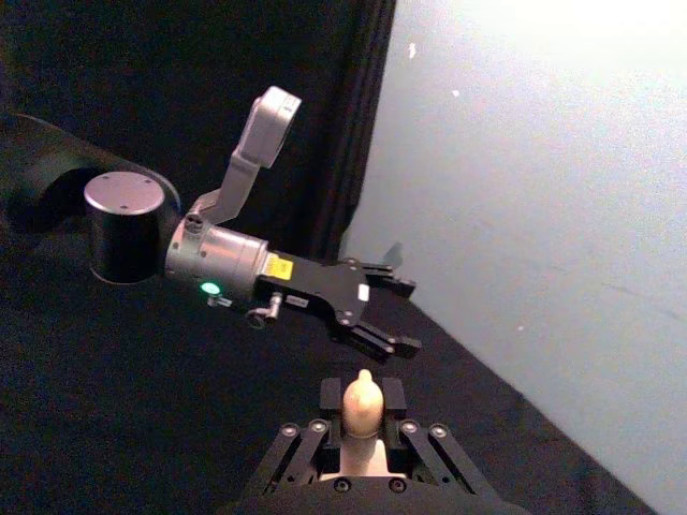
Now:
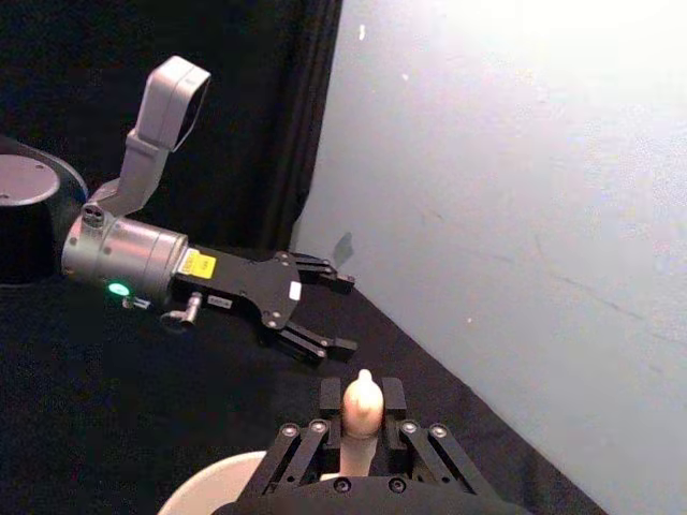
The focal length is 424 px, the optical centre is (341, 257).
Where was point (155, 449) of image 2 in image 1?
[236, 432]
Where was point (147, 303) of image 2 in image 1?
[229, 302]
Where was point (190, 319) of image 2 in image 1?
[273, 315]
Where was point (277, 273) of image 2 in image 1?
[347, 276]
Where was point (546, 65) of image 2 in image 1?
[600, 81]
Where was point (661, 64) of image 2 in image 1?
out of view
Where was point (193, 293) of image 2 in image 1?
[274, 293]
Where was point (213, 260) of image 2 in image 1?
[290, 263]
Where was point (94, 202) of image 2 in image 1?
[196, 211]
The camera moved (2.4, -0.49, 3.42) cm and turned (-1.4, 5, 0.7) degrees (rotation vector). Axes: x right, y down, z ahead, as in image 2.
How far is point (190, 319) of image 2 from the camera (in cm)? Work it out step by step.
Same point in image 1: (273, 315)
Lens distortion: small
With the camera's turn undone = (273, 315) rotated by (1.4, -5, -0.7) degrees = (235, 306)
Parallax in x = 235 - 190 = 45 px
Pixels from centre = 235 - 341 = -106 px
Depth = (focal length * move right - pixels from centre * move ahead) / parallax = (424 * 2.4 - (-106) * 3.42) / 45 = (1017.6 - (-362.52)) / 45 = 1380.12 / 45 = 30.7 cm
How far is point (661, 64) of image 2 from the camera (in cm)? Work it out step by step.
Same point in image 1: out of view, so can't triangulate
Depth ~ 37.5 cm
